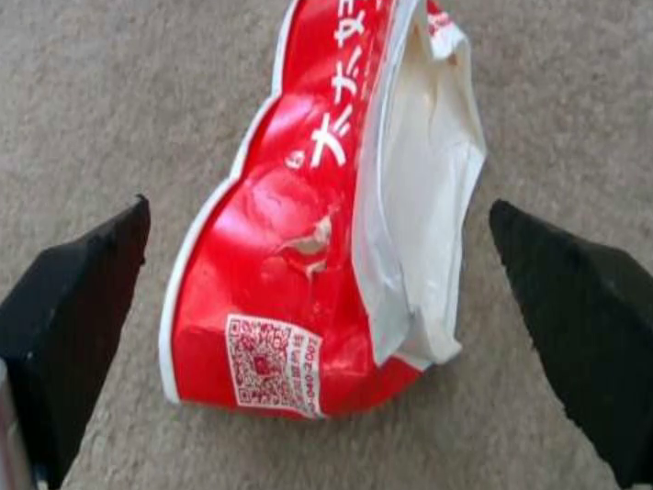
less depth (point (462, 305) vs point (27, 374)) ... Point (27, 374).
point (172, 228) depth value ... 20.6 centimetres.
camera proximity point (104, 134) vs point (253, 237) ... Point (253, 237).
point (247, 98) z distance from camera ... 22.6 centimetres.
camera-to-point (413, 382) distance ... 16.1 centimetres.
distance between point (247, 98) and point (462, 305) ... 13.1 centimetres.
measured distance point (253, 237) to point (413, 382) ... 6.8 centimetres.
